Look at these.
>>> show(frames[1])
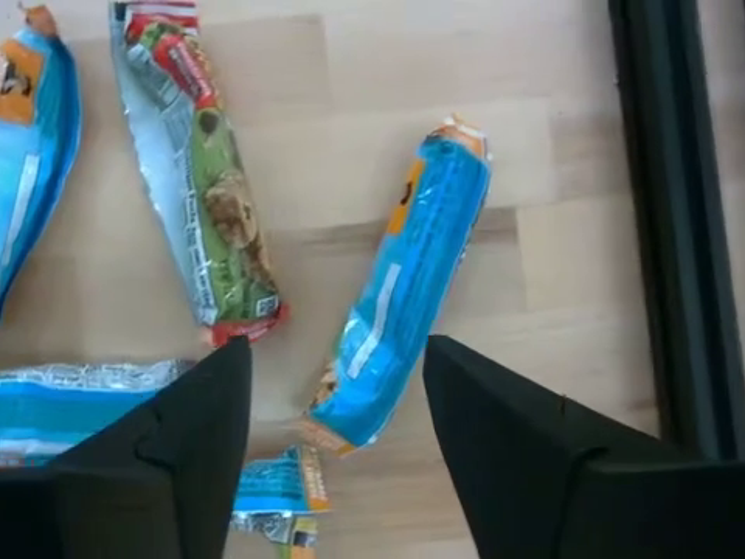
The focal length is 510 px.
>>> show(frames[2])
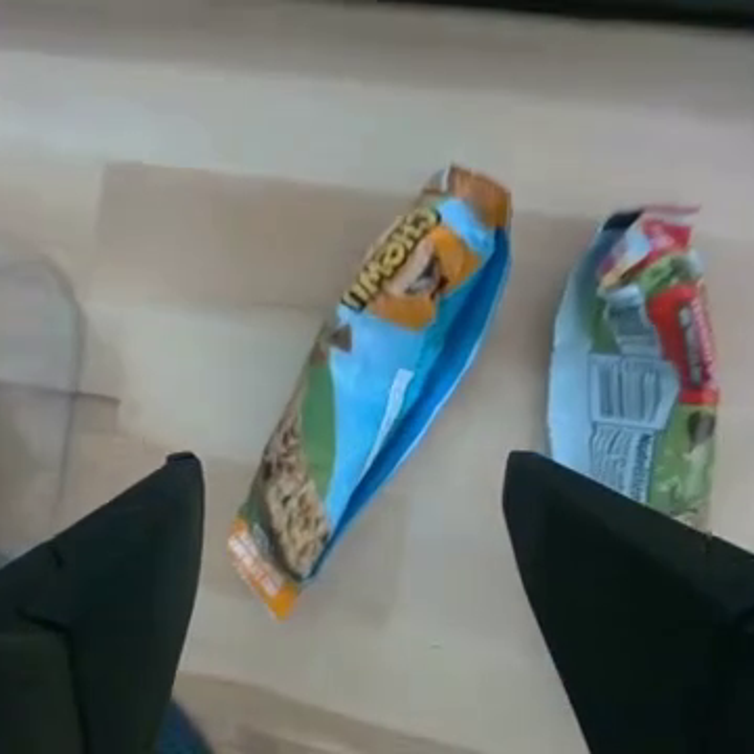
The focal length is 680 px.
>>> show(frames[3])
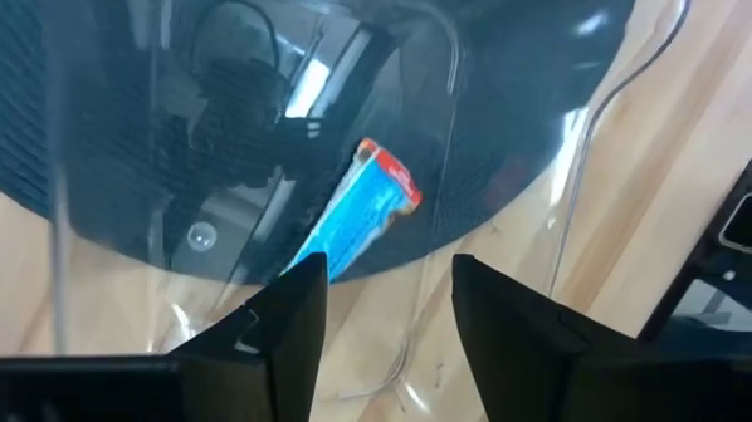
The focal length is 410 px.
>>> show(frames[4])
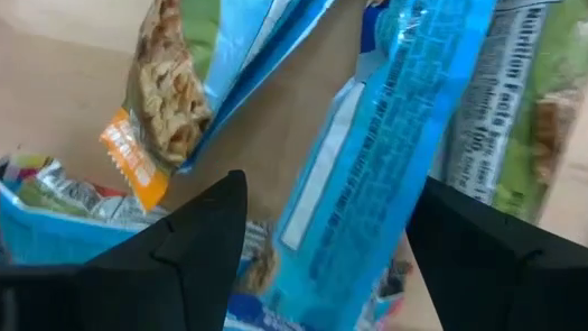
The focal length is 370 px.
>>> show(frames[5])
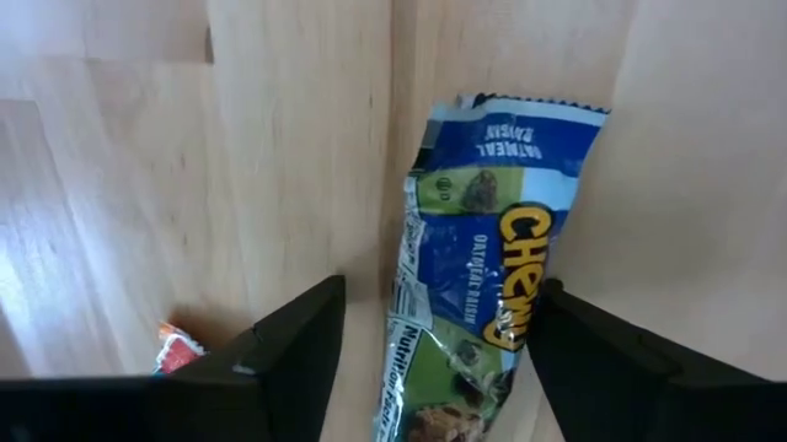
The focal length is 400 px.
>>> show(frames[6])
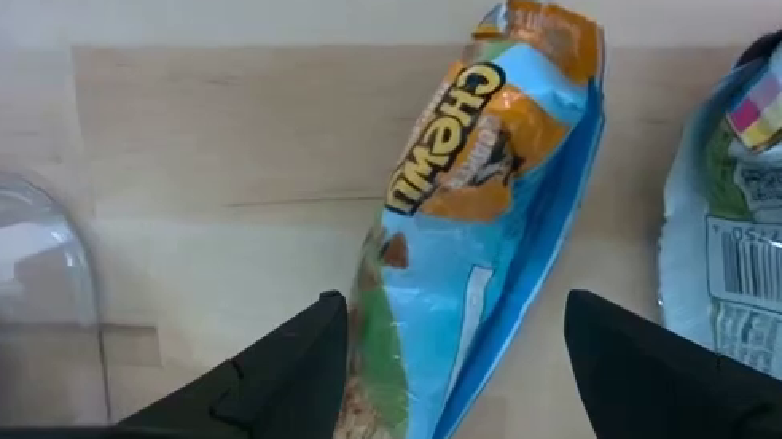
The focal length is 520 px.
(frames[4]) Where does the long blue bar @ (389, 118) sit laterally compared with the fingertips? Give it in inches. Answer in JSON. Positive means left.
{"left_in": -0.4}

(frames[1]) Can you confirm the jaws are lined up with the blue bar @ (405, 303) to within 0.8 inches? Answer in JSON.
{"answer": false}

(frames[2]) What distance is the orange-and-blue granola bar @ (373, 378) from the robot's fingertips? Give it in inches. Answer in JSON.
{"answer_in": 3.0}

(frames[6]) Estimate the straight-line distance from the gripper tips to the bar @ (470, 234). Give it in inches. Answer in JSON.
{"answer_in": 0.7}

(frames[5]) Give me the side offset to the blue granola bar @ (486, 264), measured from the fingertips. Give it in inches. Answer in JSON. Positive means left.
{"left_in": -0.3}

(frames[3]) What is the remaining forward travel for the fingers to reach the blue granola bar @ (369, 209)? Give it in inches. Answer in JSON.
{"answer_in": 3.1}

